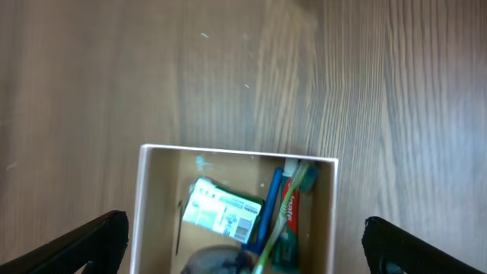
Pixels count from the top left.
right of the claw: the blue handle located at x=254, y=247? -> yes
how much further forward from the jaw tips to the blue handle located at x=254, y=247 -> approximately 14.7 cm
